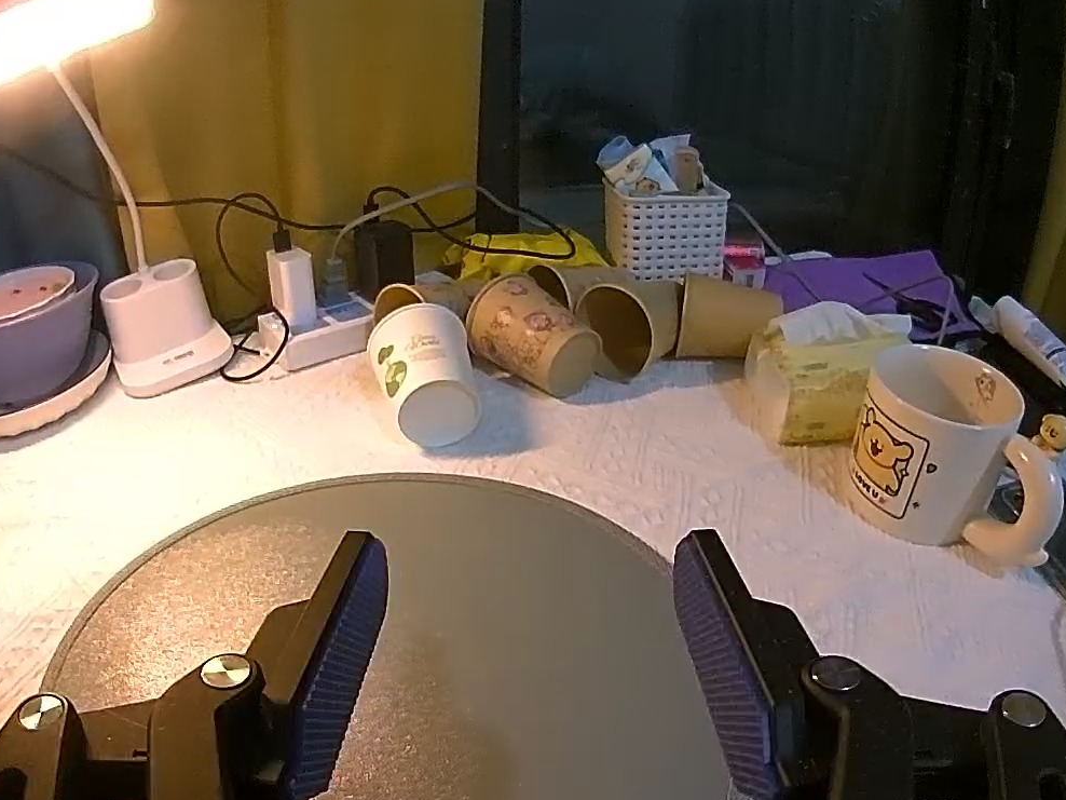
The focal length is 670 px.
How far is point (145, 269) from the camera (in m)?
0.496
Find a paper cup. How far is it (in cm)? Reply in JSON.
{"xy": [415, 352], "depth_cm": 41.6}
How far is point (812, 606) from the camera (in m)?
0.292
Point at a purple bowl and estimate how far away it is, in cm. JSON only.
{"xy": [13, 362], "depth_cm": 38.6}
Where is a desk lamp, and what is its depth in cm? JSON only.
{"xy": [169, 342], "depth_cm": 50.3}
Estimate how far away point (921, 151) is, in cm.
97.6
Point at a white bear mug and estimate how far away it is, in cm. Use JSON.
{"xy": [937, 425], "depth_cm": 29.2}
